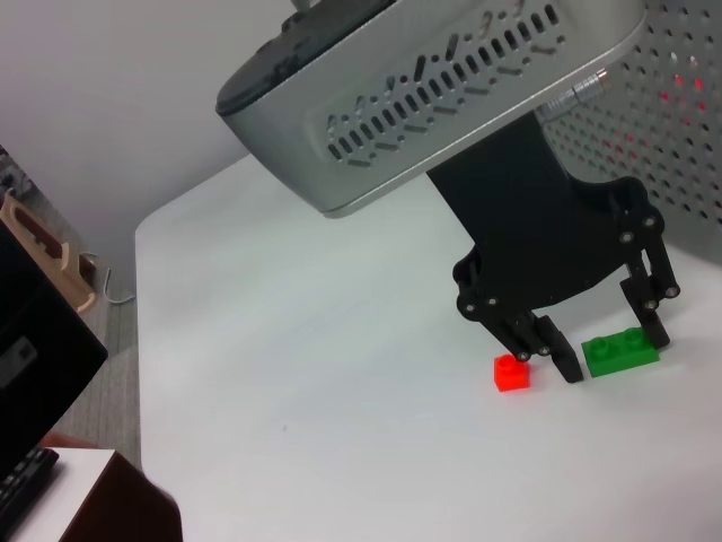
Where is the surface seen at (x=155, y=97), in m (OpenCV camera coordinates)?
(-0.223, -0.186, 0.722)

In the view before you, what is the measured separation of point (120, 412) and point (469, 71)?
1900 mm

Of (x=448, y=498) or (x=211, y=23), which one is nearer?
(x=448, y=498)

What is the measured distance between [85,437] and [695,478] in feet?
6.139

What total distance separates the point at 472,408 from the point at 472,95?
20.1cm

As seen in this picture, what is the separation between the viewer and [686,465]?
275 millimetres

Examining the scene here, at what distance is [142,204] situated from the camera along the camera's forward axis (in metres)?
0.776

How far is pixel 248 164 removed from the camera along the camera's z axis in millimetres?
724

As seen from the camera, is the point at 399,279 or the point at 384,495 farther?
the point at 399,279

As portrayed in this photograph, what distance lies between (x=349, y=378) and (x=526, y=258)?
179 mm

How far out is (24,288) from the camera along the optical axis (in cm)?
69.9

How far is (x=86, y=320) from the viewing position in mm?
2414

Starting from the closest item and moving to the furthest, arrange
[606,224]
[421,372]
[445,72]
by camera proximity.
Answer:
[445,72] < [606,224] < [421,372]

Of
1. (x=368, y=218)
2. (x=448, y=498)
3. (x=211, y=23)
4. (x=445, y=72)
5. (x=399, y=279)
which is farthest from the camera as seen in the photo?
(x=211, y=23)

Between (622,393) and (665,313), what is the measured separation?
5.1 centimetres

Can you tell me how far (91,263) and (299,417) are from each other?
8.362 ft

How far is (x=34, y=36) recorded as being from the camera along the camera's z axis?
66.4 centimetres

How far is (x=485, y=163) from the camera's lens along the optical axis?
0.226 meters

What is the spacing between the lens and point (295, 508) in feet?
1.145

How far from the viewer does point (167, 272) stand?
61.8 centimetres

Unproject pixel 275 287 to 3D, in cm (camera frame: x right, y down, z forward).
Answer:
(-7.0, 0.9, 51.5)

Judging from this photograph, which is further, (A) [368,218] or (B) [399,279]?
(A) [368,218]

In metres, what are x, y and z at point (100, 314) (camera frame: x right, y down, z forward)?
(-0.934, 0.137, 2.408)
